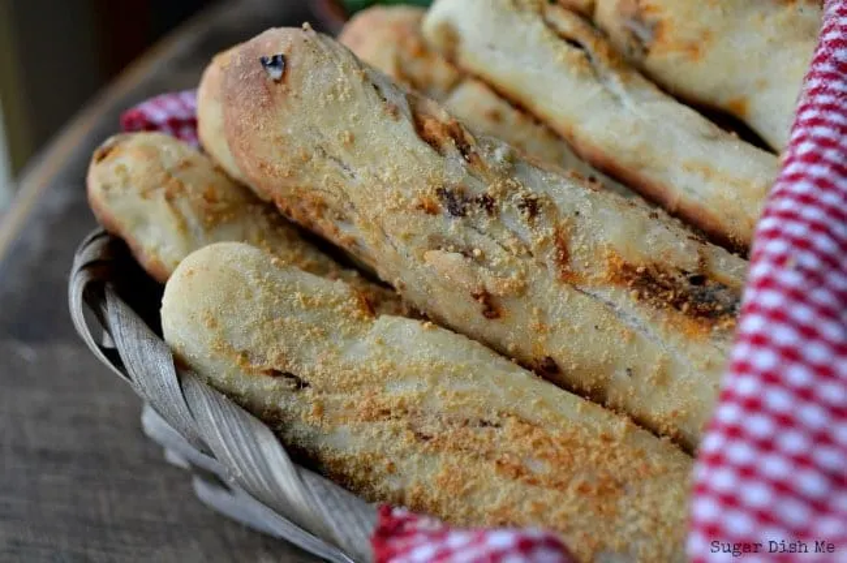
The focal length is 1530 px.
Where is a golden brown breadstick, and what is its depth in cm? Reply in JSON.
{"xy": [486, 232], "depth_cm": 34.3}
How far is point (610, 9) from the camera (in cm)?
39.7
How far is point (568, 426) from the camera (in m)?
0.323
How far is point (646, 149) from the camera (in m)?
0.375
